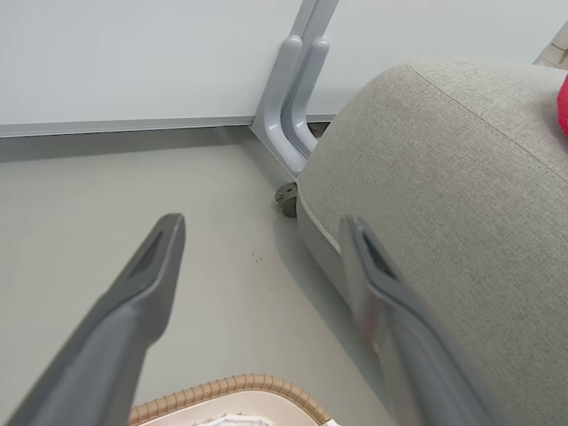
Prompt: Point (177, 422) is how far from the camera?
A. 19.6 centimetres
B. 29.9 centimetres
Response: B

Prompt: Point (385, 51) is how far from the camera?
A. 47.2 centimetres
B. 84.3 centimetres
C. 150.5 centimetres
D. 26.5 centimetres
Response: B

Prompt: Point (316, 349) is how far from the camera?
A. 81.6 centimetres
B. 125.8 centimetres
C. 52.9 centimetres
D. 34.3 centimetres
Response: C

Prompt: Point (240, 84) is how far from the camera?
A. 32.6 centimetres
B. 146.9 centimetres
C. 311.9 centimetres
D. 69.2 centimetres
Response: D

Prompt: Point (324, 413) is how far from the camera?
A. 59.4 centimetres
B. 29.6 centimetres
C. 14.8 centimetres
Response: B

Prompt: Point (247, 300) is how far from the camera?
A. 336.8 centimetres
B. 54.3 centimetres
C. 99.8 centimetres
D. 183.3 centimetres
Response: B

